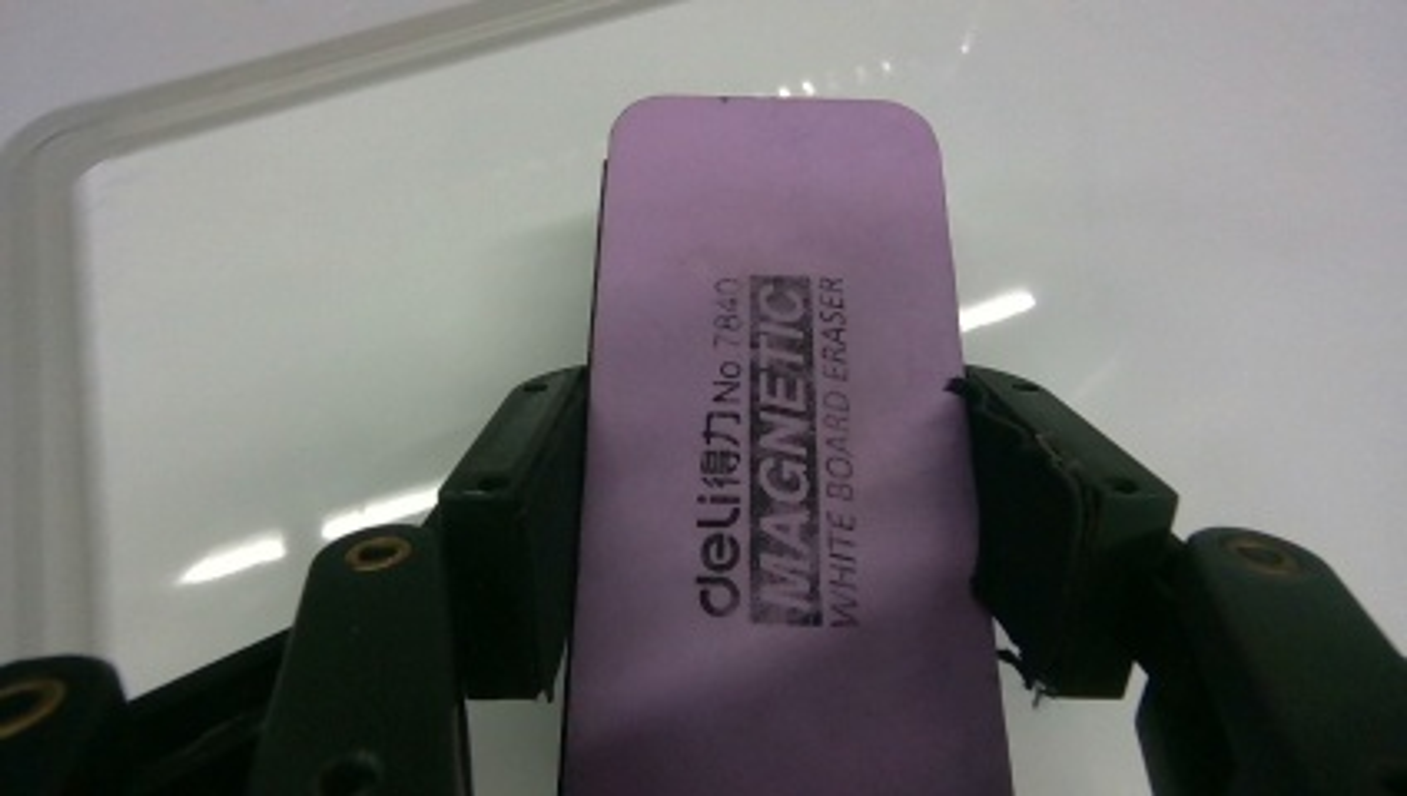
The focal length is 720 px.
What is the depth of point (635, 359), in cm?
8.8
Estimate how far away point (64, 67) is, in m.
0.185
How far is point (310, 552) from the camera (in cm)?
13.2
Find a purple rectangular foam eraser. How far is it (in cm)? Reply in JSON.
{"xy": [784, 661], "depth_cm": 7.7}
